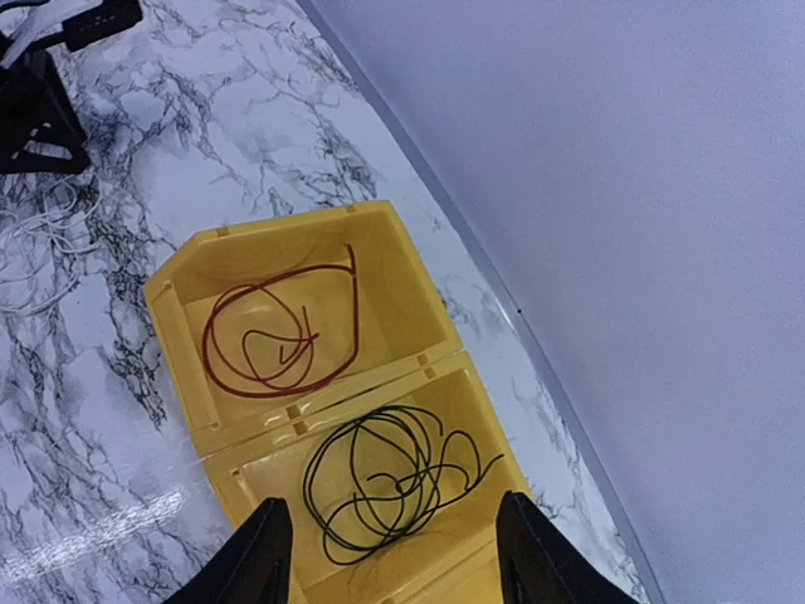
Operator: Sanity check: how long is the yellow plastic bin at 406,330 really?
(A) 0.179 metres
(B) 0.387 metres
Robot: A
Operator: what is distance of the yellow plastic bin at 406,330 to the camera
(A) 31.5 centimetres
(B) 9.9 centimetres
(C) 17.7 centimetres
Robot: A
